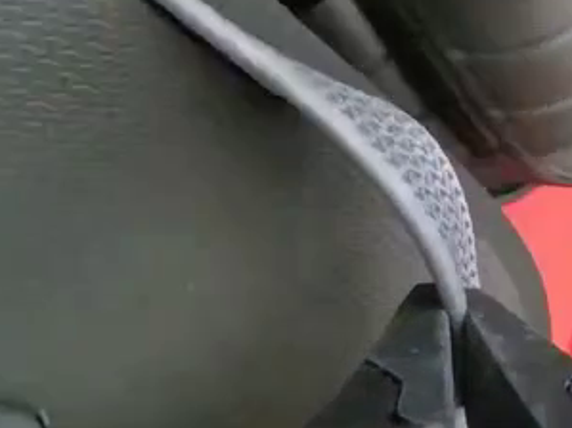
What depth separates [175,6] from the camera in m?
0.098

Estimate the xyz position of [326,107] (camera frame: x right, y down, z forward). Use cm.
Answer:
(0.7, -1.7, 9.8)

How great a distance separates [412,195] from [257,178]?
31mm

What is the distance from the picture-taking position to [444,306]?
0.093m

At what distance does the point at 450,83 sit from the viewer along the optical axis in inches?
6.20

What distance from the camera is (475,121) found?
6.72 inches

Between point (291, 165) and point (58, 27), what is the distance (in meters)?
0.044

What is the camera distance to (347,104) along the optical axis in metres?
0.101

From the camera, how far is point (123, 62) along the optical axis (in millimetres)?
101

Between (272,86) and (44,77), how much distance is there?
3.2 cm

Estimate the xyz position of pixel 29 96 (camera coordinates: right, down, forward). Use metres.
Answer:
(-0.036, -0.017, 0.096)

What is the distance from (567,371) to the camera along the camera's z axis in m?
0.069

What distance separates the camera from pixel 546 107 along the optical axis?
16.2 cm

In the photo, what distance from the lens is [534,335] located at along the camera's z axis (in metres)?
0.080

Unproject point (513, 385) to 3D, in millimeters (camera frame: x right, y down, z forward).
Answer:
(26, 20, 68)

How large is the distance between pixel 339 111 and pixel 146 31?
0.032m
